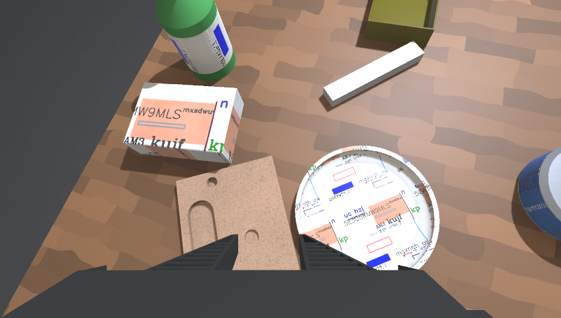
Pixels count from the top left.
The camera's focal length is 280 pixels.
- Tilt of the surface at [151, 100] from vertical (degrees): 90
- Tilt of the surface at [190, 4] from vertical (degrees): 34
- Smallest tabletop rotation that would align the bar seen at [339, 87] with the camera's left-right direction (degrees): 27
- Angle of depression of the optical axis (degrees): 69
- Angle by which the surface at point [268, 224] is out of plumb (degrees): 90
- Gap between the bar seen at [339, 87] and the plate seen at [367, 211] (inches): 2
